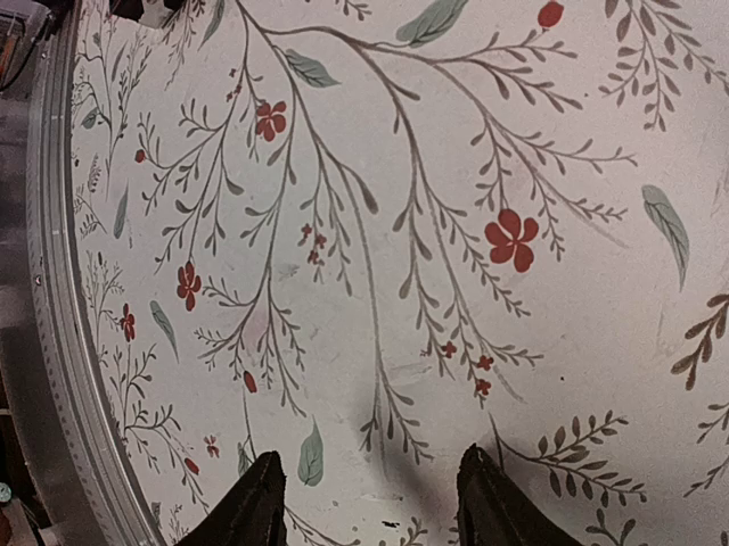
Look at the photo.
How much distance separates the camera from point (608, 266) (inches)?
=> 3.1 in
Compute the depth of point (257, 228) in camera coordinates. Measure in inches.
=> 5.0 in
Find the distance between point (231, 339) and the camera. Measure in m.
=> 0.135 m
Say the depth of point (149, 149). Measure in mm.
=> 162 mm
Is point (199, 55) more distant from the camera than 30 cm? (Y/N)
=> N
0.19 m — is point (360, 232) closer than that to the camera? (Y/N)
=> Y
